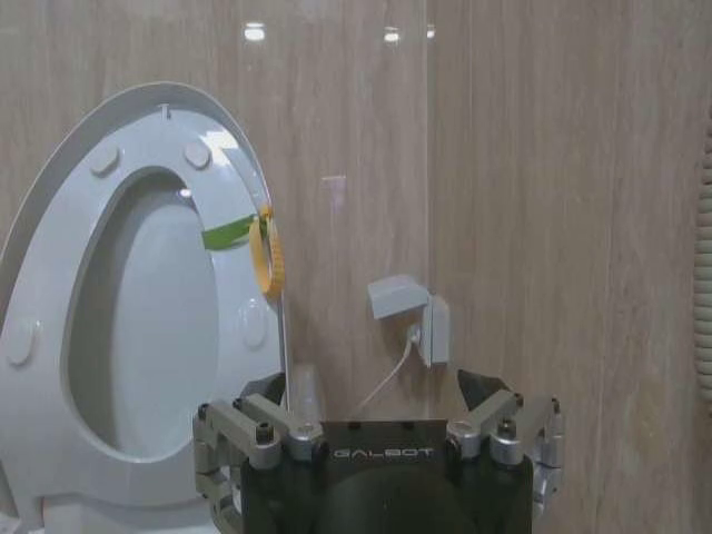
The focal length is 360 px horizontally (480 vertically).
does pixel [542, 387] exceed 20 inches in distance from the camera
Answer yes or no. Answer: no
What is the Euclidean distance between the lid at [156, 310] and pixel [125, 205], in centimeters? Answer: about 12.3 centimeters
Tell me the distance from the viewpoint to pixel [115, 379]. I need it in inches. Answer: about 20.2 inches
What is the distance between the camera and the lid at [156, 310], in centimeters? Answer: about 52.6 centimeters
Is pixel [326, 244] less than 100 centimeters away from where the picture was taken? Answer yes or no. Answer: yes
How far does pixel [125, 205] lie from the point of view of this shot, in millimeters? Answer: about 518 millimeters
